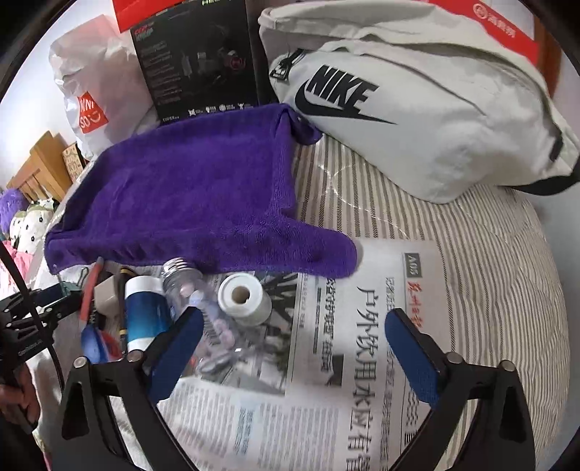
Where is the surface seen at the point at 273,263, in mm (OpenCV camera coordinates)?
(-16, 12, 160)

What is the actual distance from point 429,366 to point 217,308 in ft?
0.39

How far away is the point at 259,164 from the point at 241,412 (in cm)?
23.1

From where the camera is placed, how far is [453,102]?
11.0 cm

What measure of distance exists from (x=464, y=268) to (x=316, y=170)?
0.590ft

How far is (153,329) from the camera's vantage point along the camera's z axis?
0.384ft

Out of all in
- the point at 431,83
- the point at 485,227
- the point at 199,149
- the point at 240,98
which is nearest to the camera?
the point at 431,83

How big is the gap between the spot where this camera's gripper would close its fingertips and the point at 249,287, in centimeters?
3.1

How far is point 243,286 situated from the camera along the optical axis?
134mm

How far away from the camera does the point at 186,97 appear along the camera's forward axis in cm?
29.0

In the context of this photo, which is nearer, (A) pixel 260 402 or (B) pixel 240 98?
(A) pixel 260 402

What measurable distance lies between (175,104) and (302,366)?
43.4 cm

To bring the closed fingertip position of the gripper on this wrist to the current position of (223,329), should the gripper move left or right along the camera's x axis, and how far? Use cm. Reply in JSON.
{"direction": "left", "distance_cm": 4.5}

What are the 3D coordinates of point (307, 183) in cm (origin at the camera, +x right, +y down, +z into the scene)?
(1.3, -6.4, 22.0)

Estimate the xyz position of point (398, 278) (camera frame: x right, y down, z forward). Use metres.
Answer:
(0.076, 0.024, 0.151)

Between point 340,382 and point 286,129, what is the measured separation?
238 mm

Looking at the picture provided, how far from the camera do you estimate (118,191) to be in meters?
0.23

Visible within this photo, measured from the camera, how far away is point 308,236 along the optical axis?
0.14 m

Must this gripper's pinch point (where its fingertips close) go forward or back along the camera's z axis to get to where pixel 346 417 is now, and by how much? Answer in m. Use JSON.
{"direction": "back", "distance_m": 0.022}

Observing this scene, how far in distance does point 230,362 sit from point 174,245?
0.09m

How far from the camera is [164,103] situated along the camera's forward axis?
29.5 centimetres

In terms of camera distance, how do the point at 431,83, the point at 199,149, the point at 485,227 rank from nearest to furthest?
the point at 431,83
the point at 485,227
the point at 199,149

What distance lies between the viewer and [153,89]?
0.27 m

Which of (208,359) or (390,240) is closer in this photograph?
(208,359)

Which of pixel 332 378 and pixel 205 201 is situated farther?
pixel 205 201

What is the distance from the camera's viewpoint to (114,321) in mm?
147

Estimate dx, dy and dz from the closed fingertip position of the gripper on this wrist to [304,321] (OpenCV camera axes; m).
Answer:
(0.005, 0.015, 0.017)
